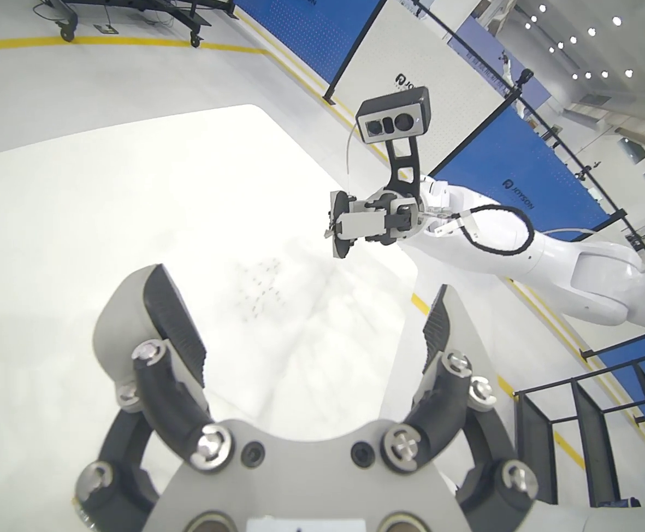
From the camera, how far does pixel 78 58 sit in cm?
126.0

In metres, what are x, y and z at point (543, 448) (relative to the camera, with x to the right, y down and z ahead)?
(1.532, 1.258, 1.682)

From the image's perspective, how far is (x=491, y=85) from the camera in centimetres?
234.5

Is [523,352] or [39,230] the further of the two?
[523,352]

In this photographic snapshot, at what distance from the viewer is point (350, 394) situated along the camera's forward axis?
37.5cm

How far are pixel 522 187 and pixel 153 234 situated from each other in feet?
10.736

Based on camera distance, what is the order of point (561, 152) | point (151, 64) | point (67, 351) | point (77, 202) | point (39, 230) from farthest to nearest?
point (561, 152) → point (151, 64) → point (77, 202) → point (39, 230) → point (67, 351)

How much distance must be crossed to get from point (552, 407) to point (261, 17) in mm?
4702

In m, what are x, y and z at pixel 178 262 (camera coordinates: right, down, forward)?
(-0.183, -0.004, 0.322)

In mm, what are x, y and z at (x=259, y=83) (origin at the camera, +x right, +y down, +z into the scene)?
(-543, -1577, 2234)

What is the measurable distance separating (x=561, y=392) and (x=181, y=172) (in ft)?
11.372

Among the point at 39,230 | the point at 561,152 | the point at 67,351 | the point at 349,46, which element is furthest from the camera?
the point at 349,46

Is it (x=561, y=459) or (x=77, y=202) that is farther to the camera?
(x=561, y=459)

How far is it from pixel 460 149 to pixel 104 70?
2909 mm

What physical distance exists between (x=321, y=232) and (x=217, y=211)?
0.204 meters

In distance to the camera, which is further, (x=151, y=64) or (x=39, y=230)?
(x=151, y=64)

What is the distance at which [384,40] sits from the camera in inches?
95.82

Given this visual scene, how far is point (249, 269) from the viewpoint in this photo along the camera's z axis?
380mm

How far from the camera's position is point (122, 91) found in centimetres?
132.0

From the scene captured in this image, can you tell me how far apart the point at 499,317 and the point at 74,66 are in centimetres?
357.1

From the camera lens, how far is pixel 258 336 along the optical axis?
33.5cm

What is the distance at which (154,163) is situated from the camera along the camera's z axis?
377 millimetres

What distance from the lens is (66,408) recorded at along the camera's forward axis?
0.648 feet
